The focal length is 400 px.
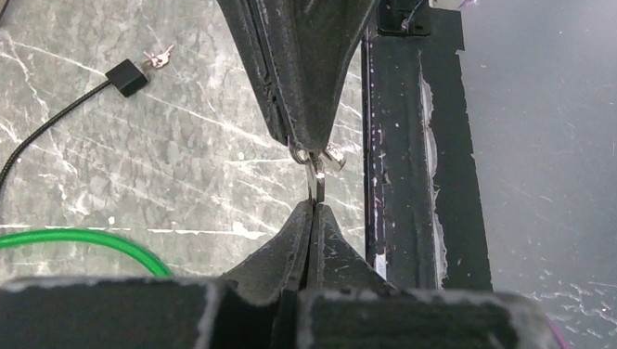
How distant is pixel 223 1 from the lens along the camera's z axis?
0.10 metres

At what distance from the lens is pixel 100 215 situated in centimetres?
41.2

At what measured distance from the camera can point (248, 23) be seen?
99 mm

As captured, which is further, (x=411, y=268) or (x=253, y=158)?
(x=253, y=158)

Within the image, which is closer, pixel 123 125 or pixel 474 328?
pixel 474 328

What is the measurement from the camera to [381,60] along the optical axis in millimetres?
490

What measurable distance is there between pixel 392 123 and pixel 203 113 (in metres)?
0.22

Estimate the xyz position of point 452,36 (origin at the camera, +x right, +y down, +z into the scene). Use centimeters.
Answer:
(18.8, -18.0, 50.6)

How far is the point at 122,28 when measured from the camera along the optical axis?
1.629 ft

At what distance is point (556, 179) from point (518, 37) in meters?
0.20

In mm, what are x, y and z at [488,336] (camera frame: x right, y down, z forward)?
(14, 13, 31)

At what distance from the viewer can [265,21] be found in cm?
9.5

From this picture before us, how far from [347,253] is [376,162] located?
1.159 ft

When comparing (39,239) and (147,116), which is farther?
(147,116)

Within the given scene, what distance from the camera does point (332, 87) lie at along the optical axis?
11.5 centimetres

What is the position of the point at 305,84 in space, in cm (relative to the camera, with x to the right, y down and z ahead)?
(-0.1, -2.3, 10.4)

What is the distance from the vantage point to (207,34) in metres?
0.50

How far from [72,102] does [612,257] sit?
2.005 ft

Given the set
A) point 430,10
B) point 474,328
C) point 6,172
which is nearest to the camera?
point 474,328

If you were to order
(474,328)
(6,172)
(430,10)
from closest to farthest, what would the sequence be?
(474,328) → (6,172) → (430,10)

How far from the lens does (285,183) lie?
0.43m

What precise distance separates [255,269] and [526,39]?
1.828 ft

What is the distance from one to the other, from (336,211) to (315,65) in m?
0.32
